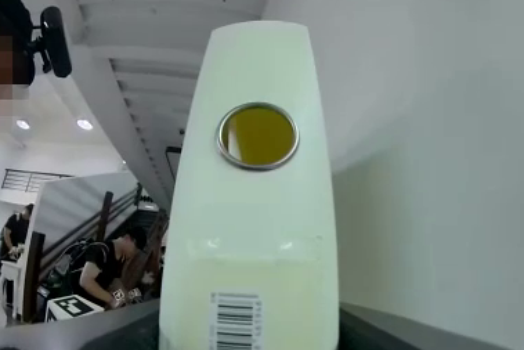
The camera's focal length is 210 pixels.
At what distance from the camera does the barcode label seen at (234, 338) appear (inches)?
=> 3.0 in
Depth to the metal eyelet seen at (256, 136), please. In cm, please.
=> 10.0 cm
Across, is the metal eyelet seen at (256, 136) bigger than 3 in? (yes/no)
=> No
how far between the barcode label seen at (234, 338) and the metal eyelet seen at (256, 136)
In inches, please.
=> 3.6 in
